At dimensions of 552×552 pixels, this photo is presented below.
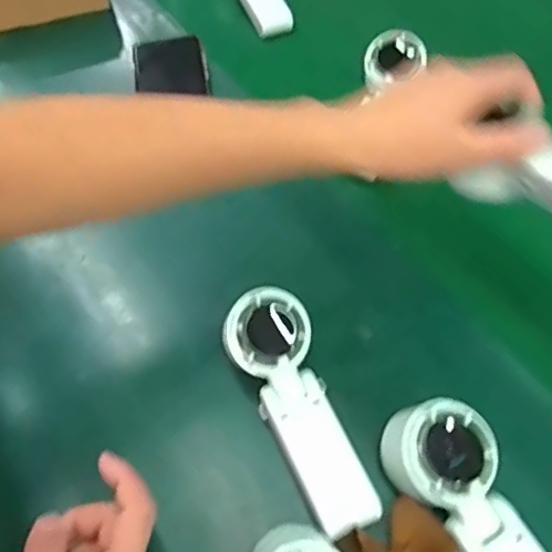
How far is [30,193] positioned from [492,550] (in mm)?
340

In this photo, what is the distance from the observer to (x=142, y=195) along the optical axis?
1.186 ft

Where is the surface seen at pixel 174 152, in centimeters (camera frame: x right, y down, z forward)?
(-6.0, -7.3, 35.2)

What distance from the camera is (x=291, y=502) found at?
44.3 centimetres

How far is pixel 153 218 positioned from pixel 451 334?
261 mm

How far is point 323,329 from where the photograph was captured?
1.680 ft

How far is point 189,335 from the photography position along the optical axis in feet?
1.68

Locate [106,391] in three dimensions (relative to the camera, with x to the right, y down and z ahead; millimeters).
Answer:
(-134, 89, 485)

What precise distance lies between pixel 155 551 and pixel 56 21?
606mm

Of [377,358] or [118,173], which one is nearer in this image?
[118,173]

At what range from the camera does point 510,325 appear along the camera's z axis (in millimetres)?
973

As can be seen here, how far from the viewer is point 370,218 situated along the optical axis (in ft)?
1.89

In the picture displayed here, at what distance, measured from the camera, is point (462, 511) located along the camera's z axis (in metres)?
0.41

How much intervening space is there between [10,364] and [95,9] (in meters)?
0.47

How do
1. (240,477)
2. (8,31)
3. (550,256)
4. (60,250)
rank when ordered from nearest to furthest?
(240,477) < (60,250) < (8,31) < (550,256)

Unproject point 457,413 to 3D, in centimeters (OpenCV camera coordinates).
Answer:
(11.1, 8.3, 41.2)

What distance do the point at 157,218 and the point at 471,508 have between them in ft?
1.03

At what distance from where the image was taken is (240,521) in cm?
43.8

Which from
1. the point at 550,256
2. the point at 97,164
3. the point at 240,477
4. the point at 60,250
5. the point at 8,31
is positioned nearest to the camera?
the point at 97,164

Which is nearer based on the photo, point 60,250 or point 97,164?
point 97,164

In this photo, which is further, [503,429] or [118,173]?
[503,429]

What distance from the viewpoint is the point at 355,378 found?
485mm

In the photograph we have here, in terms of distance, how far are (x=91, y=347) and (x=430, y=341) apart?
26.8cm
